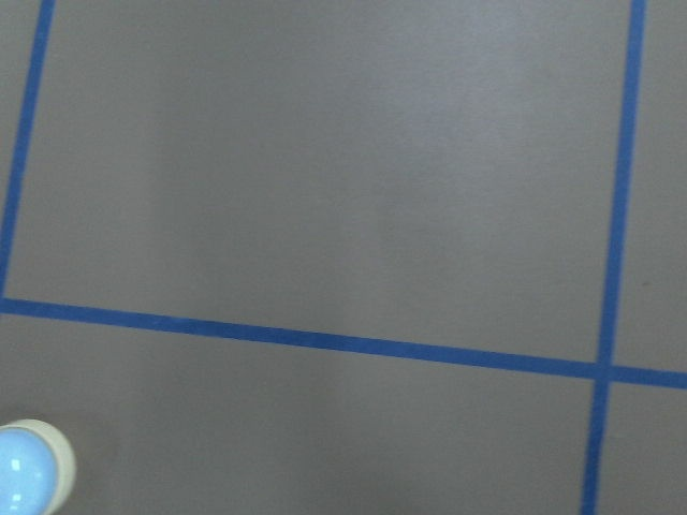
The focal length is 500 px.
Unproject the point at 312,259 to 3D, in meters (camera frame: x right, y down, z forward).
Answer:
(-0.020, 0.002, 0.320)

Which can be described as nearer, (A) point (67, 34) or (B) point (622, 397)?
(B) point (622, 397)

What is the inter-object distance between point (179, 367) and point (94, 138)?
16.2 cm

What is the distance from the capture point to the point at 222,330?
12.50 inches

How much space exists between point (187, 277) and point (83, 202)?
0.284 feet

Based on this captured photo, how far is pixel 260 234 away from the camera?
32.3 cm

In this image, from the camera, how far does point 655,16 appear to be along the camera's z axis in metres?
0.33

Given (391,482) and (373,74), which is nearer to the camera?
(391,482)

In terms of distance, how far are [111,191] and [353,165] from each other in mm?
161

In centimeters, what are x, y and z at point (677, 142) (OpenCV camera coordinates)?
(21.8, -7.4, 32.1)

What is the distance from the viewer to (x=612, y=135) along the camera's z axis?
323 millimetres

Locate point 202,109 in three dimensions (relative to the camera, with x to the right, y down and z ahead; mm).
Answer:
(-94, -97, 331)

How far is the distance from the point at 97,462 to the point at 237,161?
0.21m

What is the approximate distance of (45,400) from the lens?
316 mm

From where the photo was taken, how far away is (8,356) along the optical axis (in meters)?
0.32

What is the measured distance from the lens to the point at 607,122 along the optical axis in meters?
0.32

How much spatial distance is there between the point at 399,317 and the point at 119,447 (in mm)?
196

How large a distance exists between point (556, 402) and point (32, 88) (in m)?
0.40

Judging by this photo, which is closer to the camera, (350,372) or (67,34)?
(350,372)

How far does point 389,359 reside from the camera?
314 millimetres

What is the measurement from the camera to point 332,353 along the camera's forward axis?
315 millimetres
